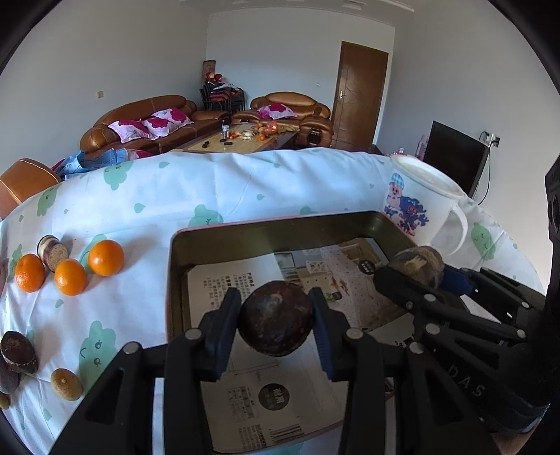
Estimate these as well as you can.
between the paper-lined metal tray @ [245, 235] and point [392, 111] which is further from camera point [392, 111]
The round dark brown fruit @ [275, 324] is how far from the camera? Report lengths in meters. about 0.09 m
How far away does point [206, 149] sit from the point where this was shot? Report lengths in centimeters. about 137 cm
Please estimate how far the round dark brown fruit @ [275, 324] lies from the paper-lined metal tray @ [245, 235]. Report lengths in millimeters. about 94 mm
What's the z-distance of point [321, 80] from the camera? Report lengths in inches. about 120 in
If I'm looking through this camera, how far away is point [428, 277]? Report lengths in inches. about 4 in
